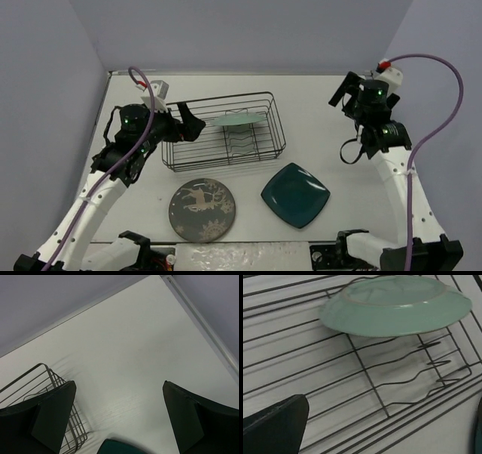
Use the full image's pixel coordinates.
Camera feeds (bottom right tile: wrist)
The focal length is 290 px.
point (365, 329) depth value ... 12 inches
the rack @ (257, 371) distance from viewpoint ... 15 inches
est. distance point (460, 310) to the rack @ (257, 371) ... 10 inches
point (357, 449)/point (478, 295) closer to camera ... point (357, 449)
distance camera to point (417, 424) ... 17 inches
